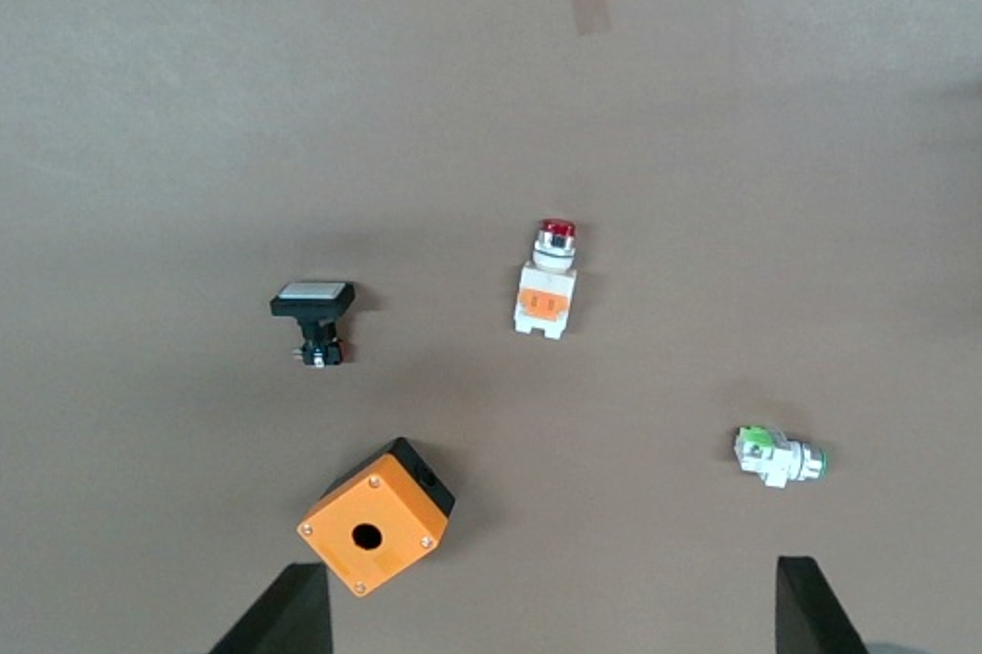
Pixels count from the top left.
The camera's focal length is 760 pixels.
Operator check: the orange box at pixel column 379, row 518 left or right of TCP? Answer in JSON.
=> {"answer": "left"}
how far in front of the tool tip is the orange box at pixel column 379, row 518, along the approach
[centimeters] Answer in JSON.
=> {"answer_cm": 36.2}
